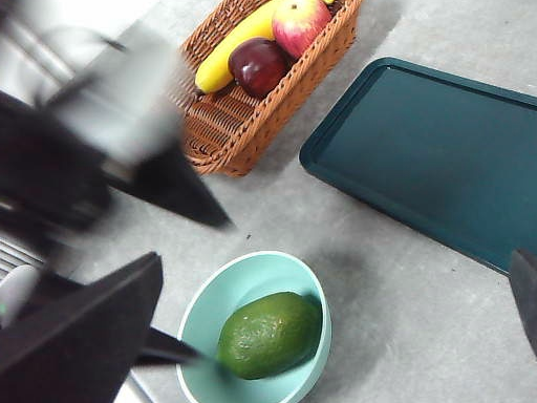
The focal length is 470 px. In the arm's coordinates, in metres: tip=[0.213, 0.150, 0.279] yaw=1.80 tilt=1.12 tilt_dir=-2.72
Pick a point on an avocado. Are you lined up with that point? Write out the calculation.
Avocado: pixel (270, 335)
Spot straight below the gripper: below the image
Gap right in the image ~ -0.130 m
Gap up in the image ~ 0.066 m
Image right, in the arm's axes = (cos(yaw), sin(yaw)) = (cos(1.80), sin(1.80)) = (-0.227, 0.974)
Image up, in the arm's axes = (-sin(yaw), cos(yaw)) = (-0.974, -0.227)
Move = gap right * image right + gap up * image up = -0.130 * (-0.227, 0.974) + 0.066 * (-0.974, -0.227) = (-0.035, -0.142) m
Target = tip + move = (0.213, 0.150) + (-0.035, -0.142) = (0.178, 0.008) m
Length of the move = sqrt((-0.035)**2 + (-0.142)**2) = 0.146 m
Lined up (within 0.02 m)? 0.146 >= 0.02, so no
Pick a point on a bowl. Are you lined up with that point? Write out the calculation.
Bowl: pixel (206, 321)
Spot straight below the gripper: below the image
Gap right in the image ~ -0.191 m
Gap up in the image ~ 0.086 m
Image right, in the arm's axes = (cos(yaw), sin(yaw)) = (cos(1.80), sin(1.80)) = (-0.227, 0.974)
Image up, in the arm's axes = (-sin(yaw), cos(yaw)) = (-0.974, -0.227)
Move = gap right * image right + gap up * image up = -0.191 * (-0.227, 0.974) + 0.086 * (-0.974, -0.227) = (-0.040, -0.206) m
Target = tip + move = (0.213, 0.150) + (-0.040, -0.206) = (0.173, -0.056) m
Length of the move = sqrt((-0.040)**2 + (-0.206)**2) = 0.210 m
Lined up (within 0.02 m)? 0.210 >= 0.02, so no
